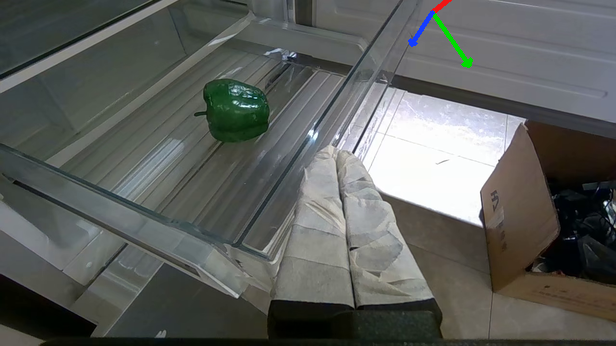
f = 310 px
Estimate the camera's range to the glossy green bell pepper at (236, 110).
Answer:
Approximately 0.391 m
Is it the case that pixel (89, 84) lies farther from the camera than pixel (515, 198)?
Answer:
No
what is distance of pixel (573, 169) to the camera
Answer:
Approximately 1.162 m
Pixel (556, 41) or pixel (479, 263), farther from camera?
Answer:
Pixel (479, 263)
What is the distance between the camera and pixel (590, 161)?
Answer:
Approximately 1.114 m
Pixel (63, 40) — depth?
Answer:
Approximately 0.314 m
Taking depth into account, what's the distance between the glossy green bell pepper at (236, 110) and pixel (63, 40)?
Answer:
Approximately 0.178 m
